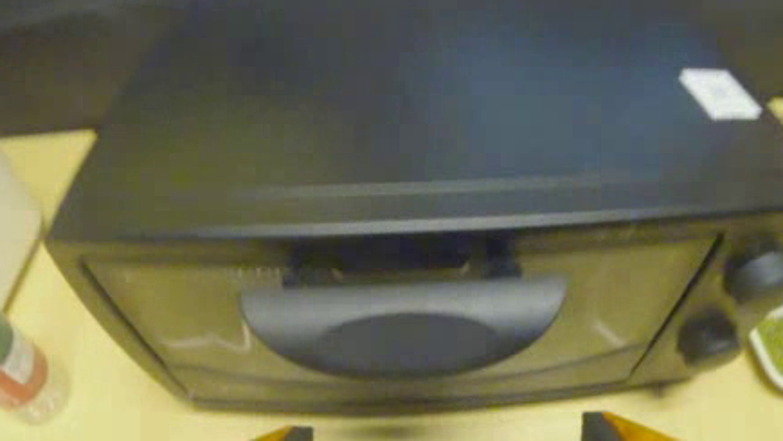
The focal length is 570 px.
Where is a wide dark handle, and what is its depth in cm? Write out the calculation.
Position in the image: (328, 335)
Edges: (259, 336), (550, 323)
Size in the image = √((550 - 259)² + (336 - 323)²) = 291 px
Actual size ≈ 9.4 cm
Distance from the camera = focal length × actual size / size in the image = 570 × 9.4 / 291 = 18.4 cm
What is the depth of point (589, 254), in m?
0.193
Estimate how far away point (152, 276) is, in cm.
19.0
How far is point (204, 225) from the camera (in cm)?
17.8
